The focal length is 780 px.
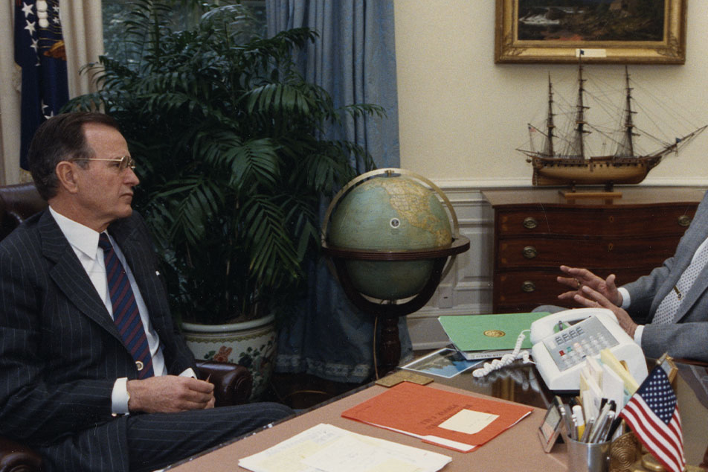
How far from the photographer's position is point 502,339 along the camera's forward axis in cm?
222

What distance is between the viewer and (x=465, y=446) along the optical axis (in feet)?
5.26

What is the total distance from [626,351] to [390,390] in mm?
575

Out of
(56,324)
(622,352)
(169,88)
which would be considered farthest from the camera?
(169,88)

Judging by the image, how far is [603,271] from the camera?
13.8ft

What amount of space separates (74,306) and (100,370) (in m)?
0.21

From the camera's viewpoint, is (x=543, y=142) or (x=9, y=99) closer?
(x=9, y=99)

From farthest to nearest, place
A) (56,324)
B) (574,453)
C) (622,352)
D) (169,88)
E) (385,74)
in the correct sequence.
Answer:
(385,74)
(169,88)
(56,324)
(622,352)
(574,453)

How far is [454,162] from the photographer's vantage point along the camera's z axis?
4.90 meters

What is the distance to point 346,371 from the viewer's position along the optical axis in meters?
4.52

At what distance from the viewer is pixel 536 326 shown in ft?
6.83

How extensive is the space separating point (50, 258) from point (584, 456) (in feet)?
5.27

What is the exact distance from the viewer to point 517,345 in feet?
6.94

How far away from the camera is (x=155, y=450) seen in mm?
2211

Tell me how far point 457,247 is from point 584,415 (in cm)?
230

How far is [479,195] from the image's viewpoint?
4.88 m

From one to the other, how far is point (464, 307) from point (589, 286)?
2.23 metres

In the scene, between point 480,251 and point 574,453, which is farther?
point 480,251

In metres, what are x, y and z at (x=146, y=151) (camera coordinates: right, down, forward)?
(-0.96, -0.39, 3.65)

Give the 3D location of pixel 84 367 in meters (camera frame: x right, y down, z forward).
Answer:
(-0.77, 0.38, 2.32)

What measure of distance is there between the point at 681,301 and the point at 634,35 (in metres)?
2.67

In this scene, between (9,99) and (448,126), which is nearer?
(9,99)

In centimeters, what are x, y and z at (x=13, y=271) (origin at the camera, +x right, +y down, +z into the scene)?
(-94, 10, 222)
